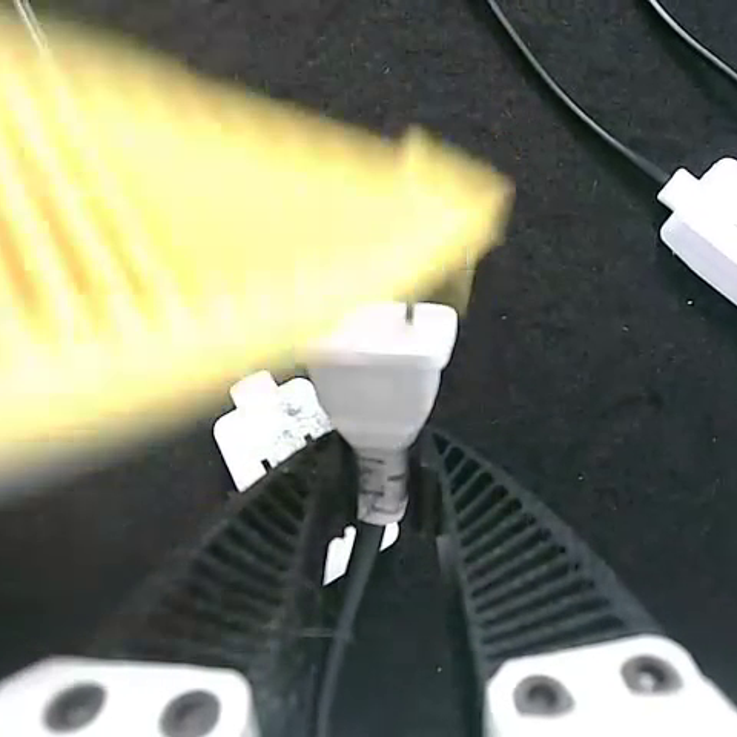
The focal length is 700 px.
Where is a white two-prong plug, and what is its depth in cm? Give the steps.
Position in the image: (375, 372)
Opposite edges: (315, 387), (426, 420)
Size in the image = √((426 - 315)² + (420 - 387)²) = 116 px
True size ≈ 1.9 cm
Distance = focal length × true size / size in the image = 700 × 1.9 / 116 = 11.5 cm
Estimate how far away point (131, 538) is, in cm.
18.5
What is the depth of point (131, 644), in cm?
8.0
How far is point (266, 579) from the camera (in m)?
0.092
